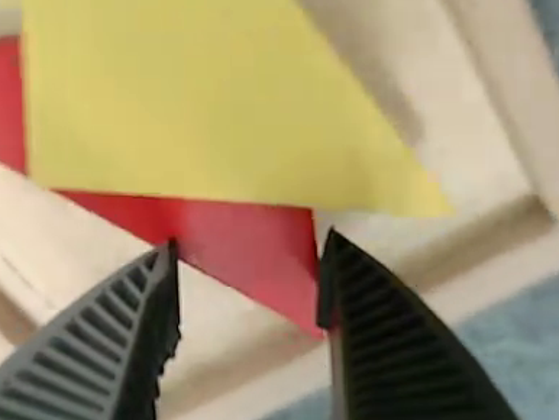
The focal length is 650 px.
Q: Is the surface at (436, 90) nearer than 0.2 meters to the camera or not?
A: yes
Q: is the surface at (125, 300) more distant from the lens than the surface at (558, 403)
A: no
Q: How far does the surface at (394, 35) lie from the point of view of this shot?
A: 0.106 meters
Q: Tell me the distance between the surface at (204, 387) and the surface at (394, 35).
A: 0.089 meters
